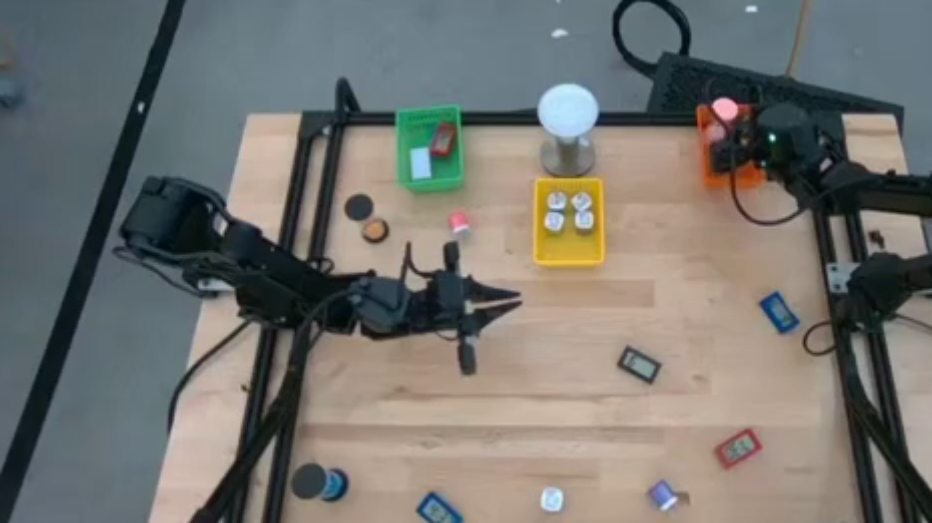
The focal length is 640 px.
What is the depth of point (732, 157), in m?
1.003
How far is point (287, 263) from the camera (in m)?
0.760
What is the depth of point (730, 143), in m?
0.993
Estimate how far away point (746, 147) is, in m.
1.015
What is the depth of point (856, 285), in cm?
92.0
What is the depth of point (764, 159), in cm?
97.2
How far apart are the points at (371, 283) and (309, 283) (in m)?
0.080
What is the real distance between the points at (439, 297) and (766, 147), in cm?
53.0
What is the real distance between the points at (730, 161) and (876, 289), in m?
0.281
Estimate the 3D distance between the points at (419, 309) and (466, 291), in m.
0.070
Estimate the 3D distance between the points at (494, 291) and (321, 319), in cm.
23.0
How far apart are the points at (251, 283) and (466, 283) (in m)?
0.285
